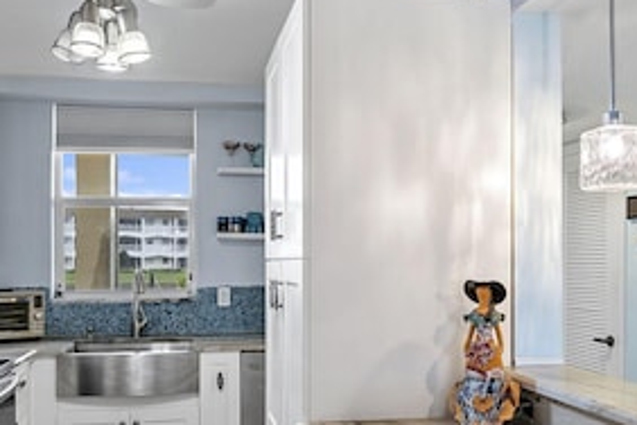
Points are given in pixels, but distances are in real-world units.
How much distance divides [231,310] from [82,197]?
1.20 meters

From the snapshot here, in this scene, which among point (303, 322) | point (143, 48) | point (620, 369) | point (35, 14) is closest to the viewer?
point (303, 322)

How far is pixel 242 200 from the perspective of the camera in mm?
4129

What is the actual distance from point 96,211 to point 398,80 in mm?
2741

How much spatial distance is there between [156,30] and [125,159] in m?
1.25

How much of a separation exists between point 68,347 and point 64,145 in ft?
4.24

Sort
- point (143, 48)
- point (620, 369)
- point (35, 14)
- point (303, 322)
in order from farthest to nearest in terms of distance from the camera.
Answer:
point (620, 369) → point (35, 14) → point (143, 48) → point (303, 322)

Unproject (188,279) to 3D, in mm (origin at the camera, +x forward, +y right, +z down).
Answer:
(4012, -856, 446)

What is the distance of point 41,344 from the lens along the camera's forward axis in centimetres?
349

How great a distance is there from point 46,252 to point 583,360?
3.42 metres

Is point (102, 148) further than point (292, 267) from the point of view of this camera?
Yes

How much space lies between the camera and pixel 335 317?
5.77 ft

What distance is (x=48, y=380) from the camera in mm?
3183

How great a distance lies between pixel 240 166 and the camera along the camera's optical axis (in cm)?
415

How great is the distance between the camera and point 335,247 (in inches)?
69.8

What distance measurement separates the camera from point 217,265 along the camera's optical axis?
4065mm

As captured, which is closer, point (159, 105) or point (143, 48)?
point (143, 48)

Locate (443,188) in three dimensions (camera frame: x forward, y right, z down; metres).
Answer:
(1.84, 0.35, -0.06)

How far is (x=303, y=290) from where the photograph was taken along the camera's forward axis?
1.76 m

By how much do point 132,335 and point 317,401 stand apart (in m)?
2.42

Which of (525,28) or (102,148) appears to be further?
(102,148)

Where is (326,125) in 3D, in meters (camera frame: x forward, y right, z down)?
(1.78, 0.02, -0.23)

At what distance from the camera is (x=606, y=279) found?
144 inches
